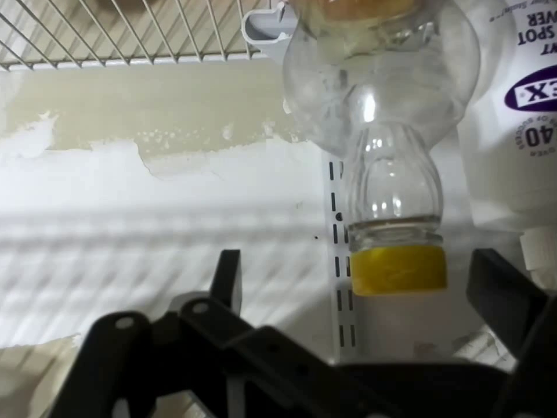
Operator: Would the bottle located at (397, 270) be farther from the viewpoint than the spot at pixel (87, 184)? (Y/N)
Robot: N
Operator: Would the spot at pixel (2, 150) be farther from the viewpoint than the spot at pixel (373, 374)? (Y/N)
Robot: Y
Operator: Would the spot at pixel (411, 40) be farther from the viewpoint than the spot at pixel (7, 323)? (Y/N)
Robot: N
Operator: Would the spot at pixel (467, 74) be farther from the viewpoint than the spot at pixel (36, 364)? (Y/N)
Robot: N
